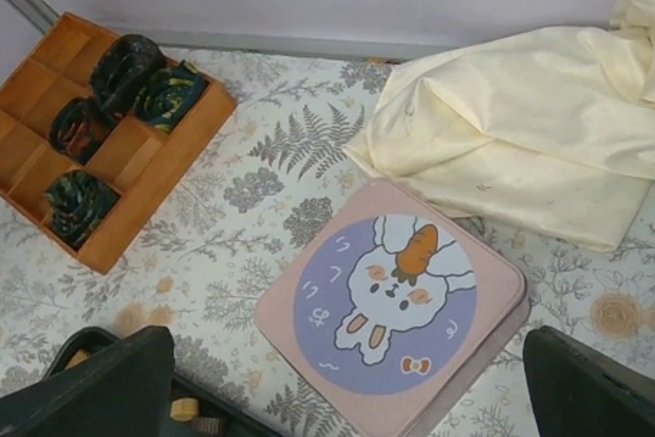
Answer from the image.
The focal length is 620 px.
Q1. Would the pink box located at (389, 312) remain out ahead of the end effector after it moves 350 millimeters forward?
A1. no

Q2. For the pink box, what's the left/right correction for the gripper in mm? Count right as positive.
A2. +32

